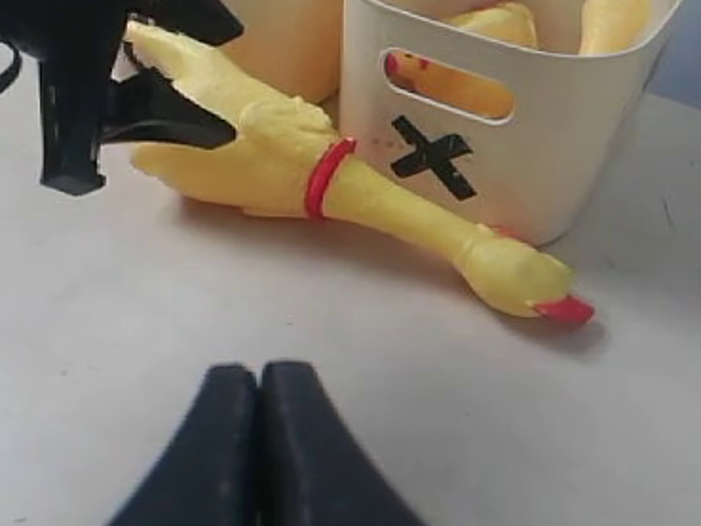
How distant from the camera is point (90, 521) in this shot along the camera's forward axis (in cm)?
42.6

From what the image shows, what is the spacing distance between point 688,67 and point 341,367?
52.6cm

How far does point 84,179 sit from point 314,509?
297mm

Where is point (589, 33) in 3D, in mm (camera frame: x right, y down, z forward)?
(153, -148, 611)

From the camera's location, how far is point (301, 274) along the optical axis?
21.90 inches

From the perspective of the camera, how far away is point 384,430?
480mm

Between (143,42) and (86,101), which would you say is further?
(143,42)

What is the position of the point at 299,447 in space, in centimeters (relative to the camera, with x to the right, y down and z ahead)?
(-0.5, 1.8, 9.4)

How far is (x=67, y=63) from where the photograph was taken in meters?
0.341

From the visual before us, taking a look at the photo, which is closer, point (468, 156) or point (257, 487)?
point (257, 487)

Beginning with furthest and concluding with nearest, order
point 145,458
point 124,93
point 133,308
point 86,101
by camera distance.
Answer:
point 133,308 → point 145,458 → point 124,93 → point 86,101

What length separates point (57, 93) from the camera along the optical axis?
342mm

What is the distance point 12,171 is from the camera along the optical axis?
604 millimetres

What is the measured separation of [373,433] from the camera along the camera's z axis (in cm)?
47.8

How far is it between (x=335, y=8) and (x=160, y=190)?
0.166m

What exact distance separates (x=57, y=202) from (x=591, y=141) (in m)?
0.326

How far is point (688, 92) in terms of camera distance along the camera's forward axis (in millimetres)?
880

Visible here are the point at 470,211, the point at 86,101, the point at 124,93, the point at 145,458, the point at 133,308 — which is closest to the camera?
the point at 86,101

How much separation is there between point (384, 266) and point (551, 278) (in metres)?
0.101

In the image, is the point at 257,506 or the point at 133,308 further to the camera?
the point at 133,308

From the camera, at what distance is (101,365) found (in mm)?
492

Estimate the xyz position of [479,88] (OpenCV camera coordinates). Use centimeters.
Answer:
(7.4, -10.1, 54.4)

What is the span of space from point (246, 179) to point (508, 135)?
147mm
